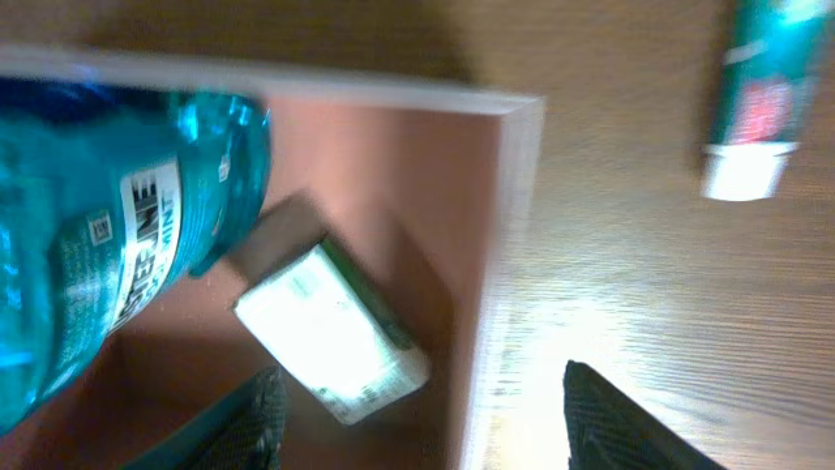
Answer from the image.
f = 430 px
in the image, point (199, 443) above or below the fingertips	Below
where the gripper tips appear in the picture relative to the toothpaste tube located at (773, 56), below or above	Below
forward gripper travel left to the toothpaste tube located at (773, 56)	98 millimetres
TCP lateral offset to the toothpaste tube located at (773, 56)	Right: 133 millimetres
